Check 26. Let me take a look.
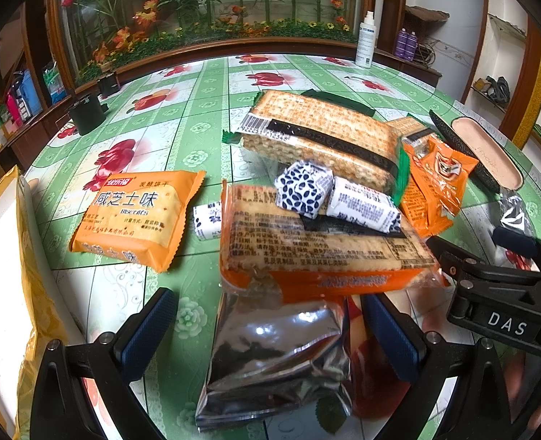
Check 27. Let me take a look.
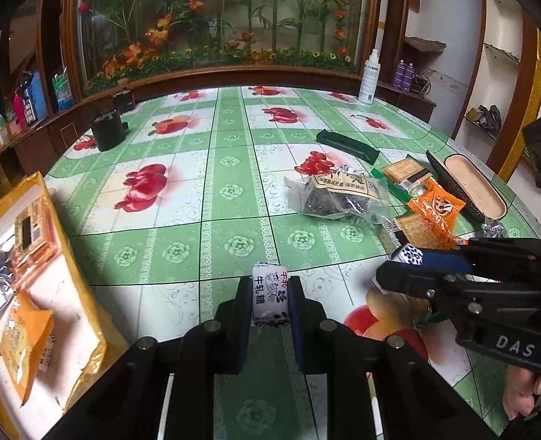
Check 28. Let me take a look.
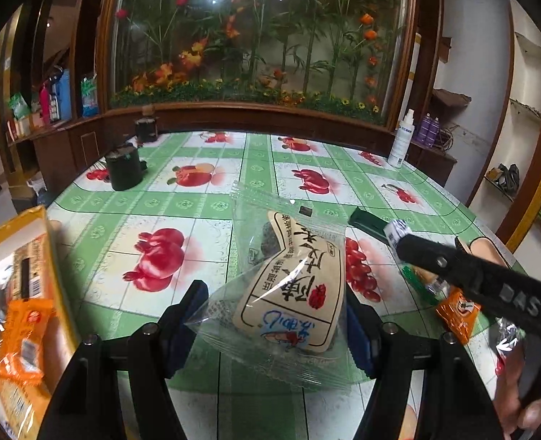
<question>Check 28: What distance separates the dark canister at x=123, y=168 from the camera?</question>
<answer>Maybe 276 mm.</answer>
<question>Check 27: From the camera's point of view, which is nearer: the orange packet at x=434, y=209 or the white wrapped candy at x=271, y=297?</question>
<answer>That's the white wrapped candy.</answer>
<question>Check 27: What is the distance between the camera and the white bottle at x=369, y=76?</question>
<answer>I'd say 480 mm.</answer>
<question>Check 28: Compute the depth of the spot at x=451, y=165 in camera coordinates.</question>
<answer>1190 mm, roughly.</answer>
